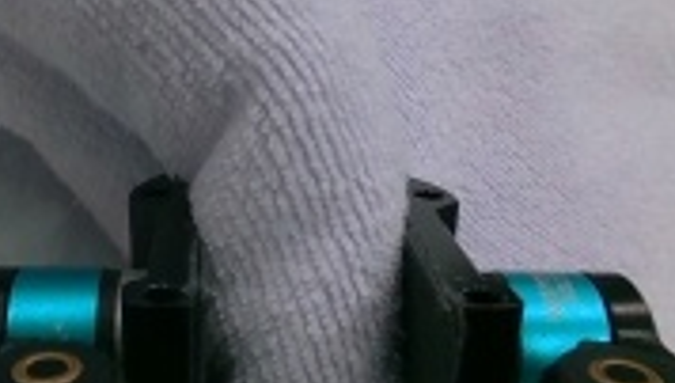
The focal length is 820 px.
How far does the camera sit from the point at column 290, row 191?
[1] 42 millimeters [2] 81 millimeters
[2] 81 millimeters

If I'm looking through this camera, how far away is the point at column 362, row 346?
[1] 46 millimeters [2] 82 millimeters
[2] 82 millimeters

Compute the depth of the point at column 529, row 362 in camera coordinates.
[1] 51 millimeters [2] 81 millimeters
[2] 81 millimeters

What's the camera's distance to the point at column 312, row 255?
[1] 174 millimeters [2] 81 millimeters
[2] 81 millimeters

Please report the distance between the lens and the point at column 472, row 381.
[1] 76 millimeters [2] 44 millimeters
[1] 76 millimeters

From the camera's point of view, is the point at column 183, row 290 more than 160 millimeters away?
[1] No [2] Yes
[1] No

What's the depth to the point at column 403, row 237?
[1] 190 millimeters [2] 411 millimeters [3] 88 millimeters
[3] 88 millimeters

